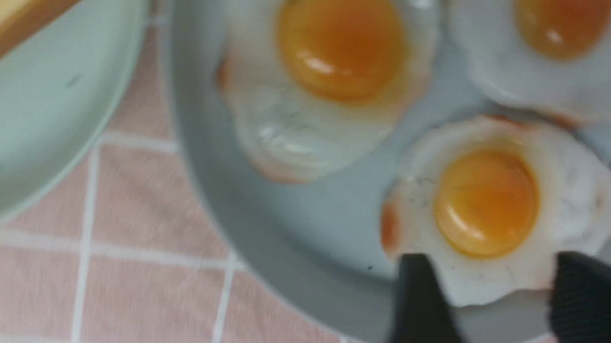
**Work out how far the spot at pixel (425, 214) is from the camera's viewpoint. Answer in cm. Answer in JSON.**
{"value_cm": 16.0}

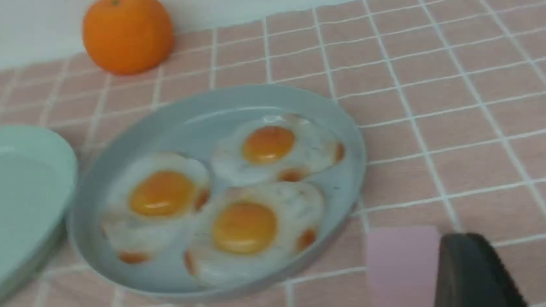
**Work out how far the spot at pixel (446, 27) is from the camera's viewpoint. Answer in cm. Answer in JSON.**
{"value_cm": 47.9}

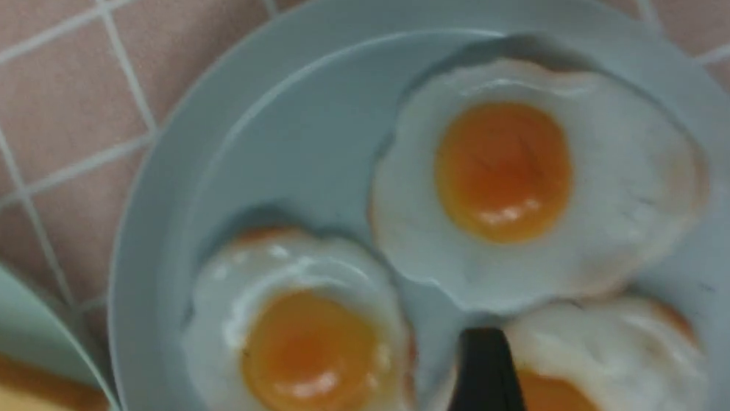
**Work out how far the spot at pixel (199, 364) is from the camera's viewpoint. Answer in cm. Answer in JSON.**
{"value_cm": 19.9}

